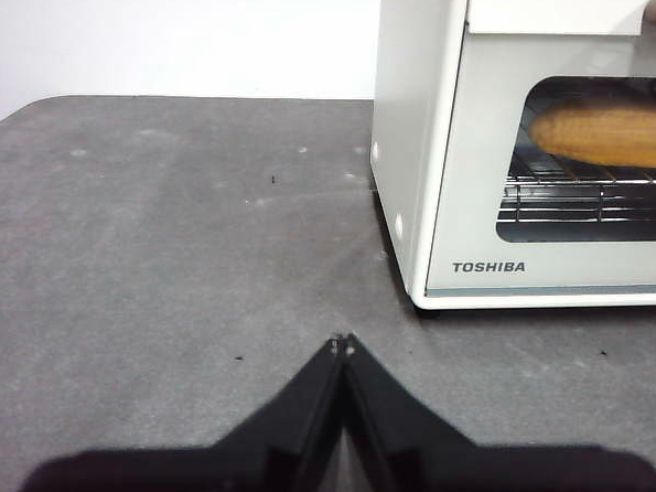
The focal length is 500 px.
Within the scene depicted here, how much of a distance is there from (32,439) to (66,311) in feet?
0.32

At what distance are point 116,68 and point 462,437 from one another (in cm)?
74.3

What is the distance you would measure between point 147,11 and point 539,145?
0.60 metres

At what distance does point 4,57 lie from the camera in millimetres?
683

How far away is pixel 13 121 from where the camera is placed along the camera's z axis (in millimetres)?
621

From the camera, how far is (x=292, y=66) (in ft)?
2.31

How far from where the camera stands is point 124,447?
0.24 meters

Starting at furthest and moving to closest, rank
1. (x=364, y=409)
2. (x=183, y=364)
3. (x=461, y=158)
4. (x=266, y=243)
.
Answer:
(x=266, y=243) > (x=183, y=364) > (x=461, y=158) > (x=364, y=409)

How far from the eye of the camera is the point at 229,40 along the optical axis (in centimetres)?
68.5

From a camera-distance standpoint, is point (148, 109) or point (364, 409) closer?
point (364, 409)

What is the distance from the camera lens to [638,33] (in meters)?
0.21

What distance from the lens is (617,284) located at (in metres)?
0.29

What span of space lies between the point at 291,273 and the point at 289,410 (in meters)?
0.27

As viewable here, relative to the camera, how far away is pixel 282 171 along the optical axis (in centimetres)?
50.7

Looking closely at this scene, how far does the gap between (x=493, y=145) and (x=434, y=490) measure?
8.34 inches

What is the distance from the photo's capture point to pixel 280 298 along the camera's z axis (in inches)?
13.18

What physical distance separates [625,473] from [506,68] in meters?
0.20

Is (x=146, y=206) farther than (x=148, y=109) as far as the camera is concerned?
No

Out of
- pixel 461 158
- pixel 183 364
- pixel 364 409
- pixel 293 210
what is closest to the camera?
pixel 364 409

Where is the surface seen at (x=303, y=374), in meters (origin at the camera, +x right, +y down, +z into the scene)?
(-0.005, 0.027, 0.105)

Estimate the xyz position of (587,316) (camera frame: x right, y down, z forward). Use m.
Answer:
(0.168, 0.045, 0.321)

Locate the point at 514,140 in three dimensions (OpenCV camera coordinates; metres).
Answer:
(0.088, -0.050, 0.235)

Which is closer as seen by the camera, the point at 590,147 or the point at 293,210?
the point at 590,147
